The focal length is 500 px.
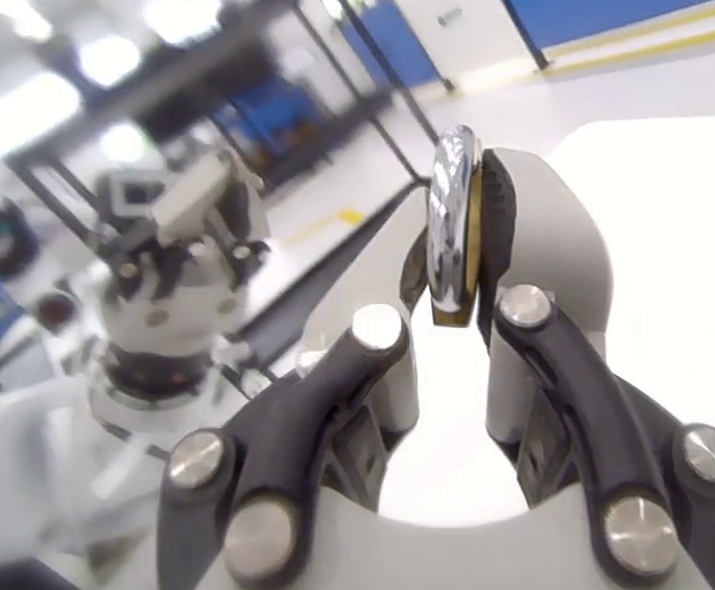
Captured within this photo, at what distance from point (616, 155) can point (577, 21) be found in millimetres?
2644

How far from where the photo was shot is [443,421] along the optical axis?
437 mm

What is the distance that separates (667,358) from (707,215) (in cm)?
15.7

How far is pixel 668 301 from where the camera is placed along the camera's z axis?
0.35 meters

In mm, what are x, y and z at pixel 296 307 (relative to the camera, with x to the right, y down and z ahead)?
(-161, 32, 1464)

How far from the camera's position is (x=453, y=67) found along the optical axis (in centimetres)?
385.1

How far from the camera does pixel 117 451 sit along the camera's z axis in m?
0.37

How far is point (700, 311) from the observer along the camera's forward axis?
1.070 ft

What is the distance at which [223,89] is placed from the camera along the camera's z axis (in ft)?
13.73

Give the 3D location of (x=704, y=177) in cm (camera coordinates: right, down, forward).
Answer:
(33.2, -10.7, 42.2)

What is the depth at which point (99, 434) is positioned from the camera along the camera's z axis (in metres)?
0.37

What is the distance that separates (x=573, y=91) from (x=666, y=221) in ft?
8.03

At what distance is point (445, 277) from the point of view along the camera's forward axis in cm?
11.6

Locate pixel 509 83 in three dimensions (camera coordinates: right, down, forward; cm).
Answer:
(106.0, -150.3, 332.8)

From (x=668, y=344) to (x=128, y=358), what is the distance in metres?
0.35

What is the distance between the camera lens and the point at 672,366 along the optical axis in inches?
12.44

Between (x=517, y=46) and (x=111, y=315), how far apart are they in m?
3.48

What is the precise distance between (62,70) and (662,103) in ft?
6.51
